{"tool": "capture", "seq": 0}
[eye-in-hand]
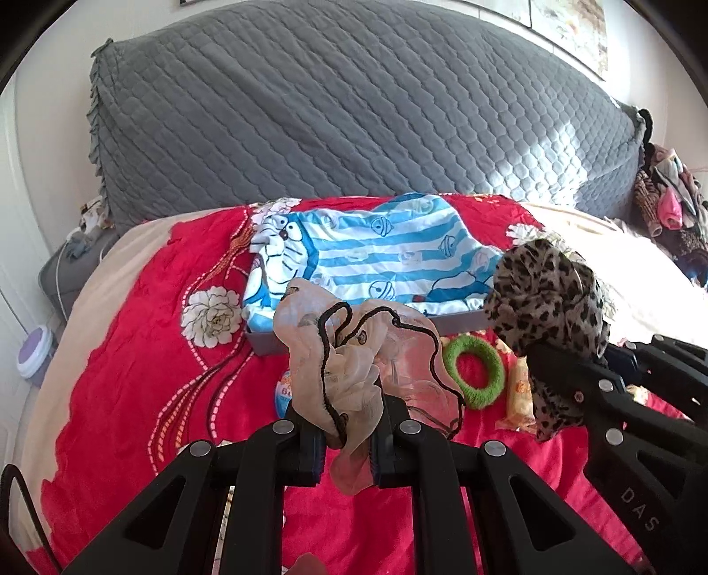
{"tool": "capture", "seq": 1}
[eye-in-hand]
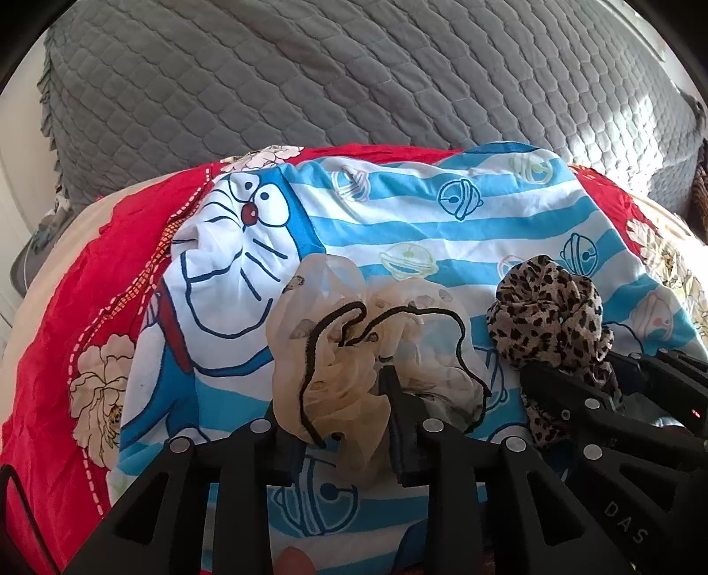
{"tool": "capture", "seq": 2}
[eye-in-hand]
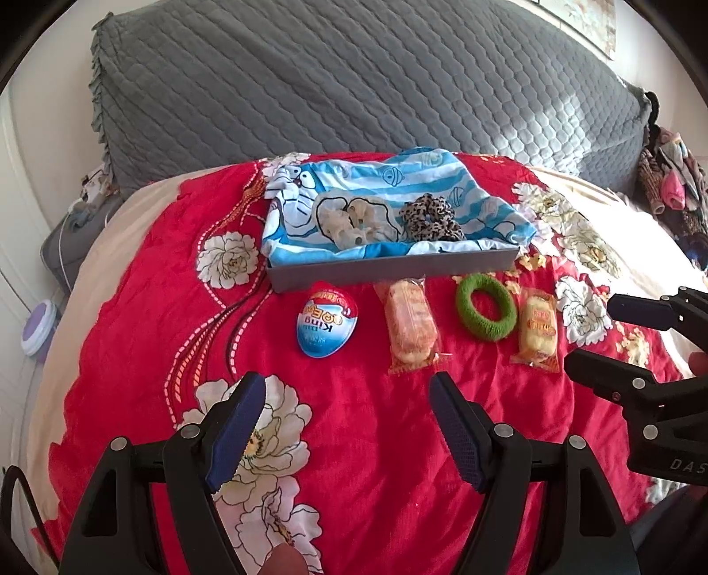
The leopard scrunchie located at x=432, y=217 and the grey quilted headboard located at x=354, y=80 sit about 0.441 m from each other.
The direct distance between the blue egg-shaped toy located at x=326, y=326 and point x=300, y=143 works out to 0.533 m.
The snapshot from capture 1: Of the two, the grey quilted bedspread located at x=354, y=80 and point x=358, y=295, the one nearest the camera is point x=358, y=295.
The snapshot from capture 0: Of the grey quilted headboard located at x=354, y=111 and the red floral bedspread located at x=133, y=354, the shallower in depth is the red floral bedspread.
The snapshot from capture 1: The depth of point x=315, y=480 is 0.095 m.
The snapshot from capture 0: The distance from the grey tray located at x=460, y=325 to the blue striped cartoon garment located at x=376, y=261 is 0.158 m.
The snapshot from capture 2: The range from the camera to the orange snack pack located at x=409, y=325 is 0.238 m.
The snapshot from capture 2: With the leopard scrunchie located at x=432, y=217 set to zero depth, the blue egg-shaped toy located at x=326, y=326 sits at -0.094 m.
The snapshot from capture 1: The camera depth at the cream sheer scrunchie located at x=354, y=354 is 0.090 m.
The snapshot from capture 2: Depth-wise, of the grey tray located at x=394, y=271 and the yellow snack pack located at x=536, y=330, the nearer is the yellow snack pack.
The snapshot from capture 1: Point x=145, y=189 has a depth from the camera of 0.268 m.
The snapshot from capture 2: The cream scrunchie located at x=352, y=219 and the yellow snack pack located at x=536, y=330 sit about 0.249 m from each other.
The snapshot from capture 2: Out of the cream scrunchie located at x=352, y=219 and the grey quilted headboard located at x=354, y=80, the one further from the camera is the grey quilted headboard.
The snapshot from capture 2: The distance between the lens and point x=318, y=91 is 0.483 m.
